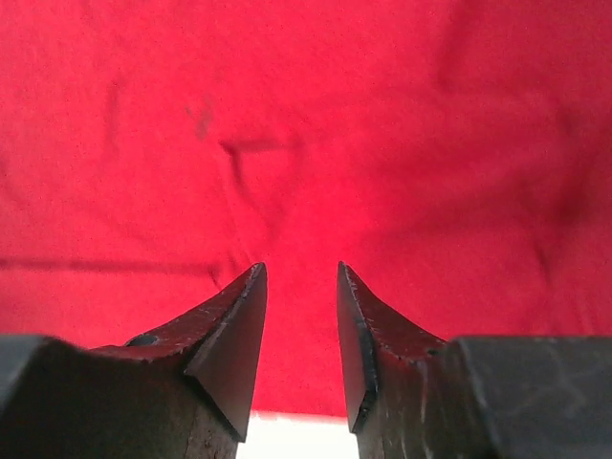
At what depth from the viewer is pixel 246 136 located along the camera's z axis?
235 millimetres

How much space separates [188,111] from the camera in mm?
240

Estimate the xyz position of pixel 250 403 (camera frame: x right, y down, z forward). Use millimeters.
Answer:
(-20, 56, 119)

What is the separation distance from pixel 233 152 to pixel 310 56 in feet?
0.24

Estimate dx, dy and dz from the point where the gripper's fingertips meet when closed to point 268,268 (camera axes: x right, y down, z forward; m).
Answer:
(-0.025, 0.009, 0.103)

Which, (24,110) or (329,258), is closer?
(329,258)

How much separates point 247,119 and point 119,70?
93 millimetres

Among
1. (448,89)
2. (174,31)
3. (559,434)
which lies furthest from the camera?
(174,31)

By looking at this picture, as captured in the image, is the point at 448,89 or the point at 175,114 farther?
the point at 175,114

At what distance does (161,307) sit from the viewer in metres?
0.28

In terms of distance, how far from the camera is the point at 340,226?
232 millimetres

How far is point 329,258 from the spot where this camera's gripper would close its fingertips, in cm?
9.2

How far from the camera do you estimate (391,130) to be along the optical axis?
21.6 cm

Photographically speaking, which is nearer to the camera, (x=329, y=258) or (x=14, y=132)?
(x=329, y=258)

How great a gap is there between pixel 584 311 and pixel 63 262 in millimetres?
362

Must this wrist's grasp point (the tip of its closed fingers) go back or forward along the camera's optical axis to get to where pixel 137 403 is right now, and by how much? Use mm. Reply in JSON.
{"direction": "back", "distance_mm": 98}

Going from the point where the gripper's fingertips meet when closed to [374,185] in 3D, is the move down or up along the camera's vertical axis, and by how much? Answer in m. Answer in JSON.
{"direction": "up", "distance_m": 0.044}

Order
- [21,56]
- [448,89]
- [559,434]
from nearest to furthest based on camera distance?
[559,434], [448,89], [21,56]

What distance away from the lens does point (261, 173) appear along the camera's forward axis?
0.24m

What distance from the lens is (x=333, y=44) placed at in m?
0.21

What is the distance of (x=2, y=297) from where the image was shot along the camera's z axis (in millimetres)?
313

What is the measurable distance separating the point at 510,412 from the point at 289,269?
222mm

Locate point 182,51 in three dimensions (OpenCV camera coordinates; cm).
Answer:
(-8.2, -10.9, 23.1)

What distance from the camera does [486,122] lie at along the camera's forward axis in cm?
20.6

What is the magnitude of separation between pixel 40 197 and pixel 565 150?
35.1 centimetres

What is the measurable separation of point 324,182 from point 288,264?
0.06 metres

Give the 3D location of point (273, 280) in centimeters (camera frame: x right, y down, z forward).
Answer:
(-2.8, 3.6, 25.5)
